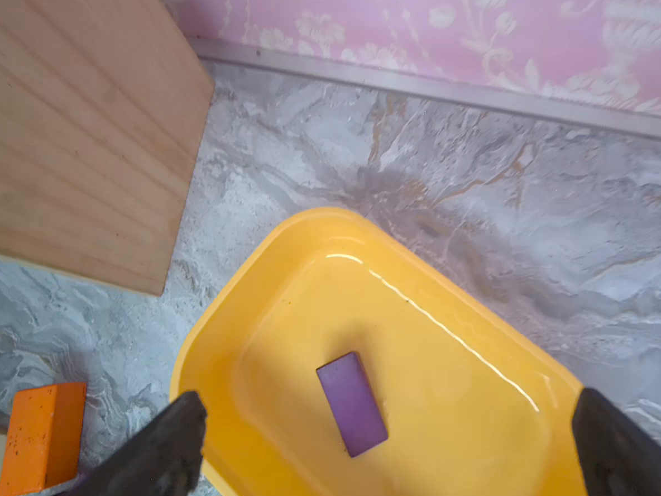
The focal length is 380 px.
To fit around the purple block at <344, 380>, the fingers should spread 0.03 m.
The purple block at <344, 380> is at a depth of 0.26 m.
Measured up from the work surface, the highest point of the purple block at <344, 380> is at 0.03 m.
